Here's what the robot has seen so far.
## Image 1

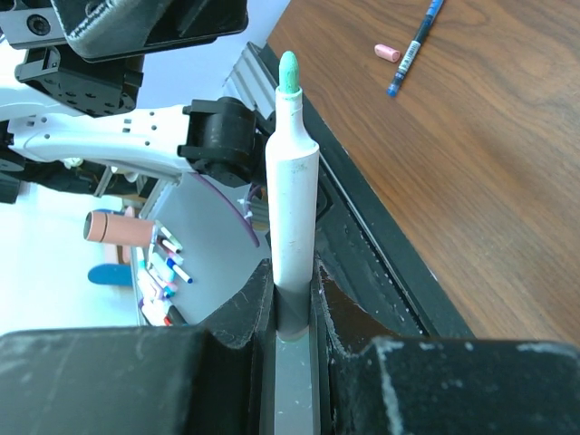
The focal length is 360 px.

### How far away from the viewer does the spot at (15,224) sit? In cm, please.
231.4 centimeters

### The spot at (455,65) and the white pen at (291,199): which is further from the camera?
the spot at (455,65)

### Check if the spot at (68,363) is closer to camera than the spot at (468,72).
yep

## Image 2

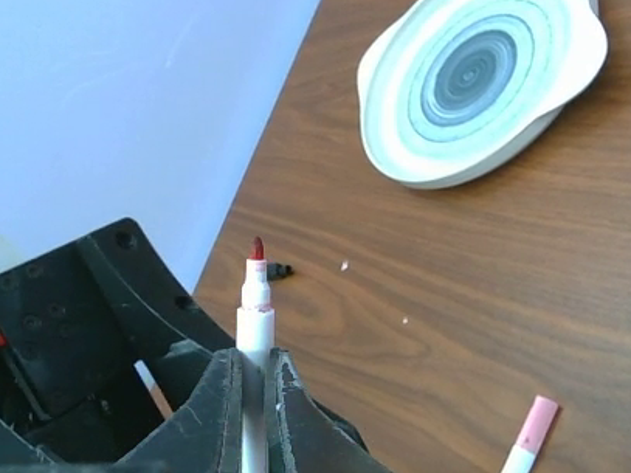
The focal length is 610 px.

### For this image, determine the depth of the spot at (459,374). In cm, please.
38.9 centimeters

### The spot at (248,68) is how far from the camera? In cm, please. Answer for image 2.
70.4 centimeters

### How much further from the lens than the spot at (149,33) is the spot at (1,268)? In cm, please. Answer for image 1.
197.8 centimeters

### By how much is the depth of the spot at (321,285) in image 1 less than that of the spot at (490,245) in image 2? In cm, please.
29.9 centimeters

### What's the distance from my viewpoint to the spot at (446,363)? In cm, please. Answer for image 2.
39.9 centimeters

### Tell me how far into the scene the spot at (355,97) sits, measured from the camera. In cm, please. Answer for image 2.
58.7 centimeters

